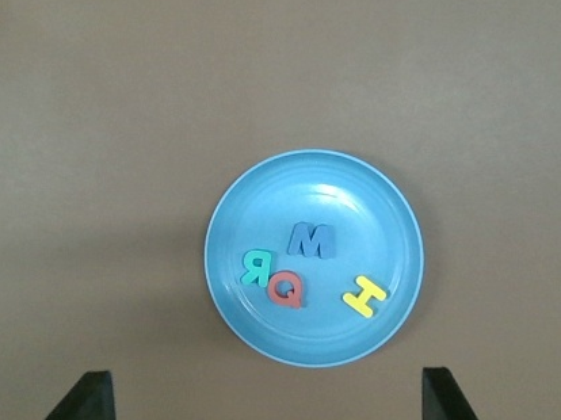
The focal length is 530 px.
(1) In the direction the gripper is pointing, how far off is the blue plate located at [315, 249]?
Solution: 31.8 cm.
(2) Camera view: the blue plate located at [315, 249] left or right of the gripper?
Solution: Right.
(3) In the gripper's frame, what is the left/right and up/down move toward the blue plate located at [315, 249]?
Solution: Right: 2.4 cm, down: 3.7 cm.
